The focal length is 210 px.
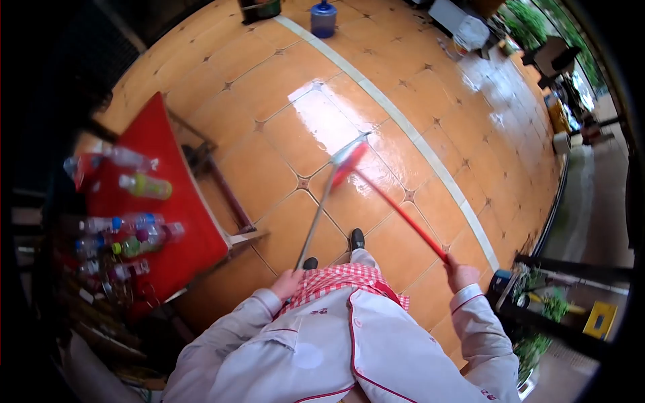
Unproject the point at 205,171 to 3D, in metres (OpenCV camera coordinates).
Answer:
(-0.803, -0.211, 1.200)

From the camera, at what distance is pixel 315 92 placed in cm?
131.5

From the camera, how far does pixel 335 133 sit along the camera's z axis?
4.209 feet

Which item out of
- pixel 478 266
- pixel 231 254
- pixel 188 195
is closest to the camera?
pixel 188 195

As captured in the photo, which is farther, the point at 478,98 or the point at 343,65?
the point at 478,98

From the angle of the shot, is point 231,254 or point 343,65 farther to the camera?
point 343,65

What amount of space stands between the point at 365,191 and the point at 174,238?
1.111m

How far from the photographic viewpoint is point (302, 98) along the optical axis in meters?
1.311

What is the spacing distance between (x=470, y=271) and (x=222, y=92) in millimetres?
1812

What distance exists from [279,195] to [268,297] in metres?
0.977

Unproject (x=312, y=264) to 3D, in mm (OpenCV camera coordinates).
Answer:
(-86, 375, 1221)

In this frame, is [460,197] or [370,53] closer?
[460,197]

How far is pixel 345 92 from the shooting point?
1.334 metres

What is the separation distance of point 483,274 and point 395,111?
57.47 inches

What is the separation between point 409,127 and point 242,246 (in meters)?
1.364

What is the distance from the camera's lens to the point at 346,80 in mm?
1341

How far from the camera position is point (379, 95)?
4.430 feet

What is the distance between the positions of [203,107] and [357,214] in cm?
149.4

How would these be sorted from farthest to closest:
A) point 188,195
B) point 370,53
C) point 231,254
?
1. point 370,53
2. point 231,254
3. point 188,195

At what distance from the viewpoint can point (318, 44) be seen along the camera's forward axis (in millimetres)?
1332

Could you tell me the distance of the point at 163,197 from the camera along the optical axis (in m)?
0.538

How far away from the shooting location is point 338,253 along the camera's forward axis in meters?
1.241

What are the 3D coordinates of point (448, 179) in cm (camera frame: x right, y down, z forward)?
(86.7, -17.0, 129.8)
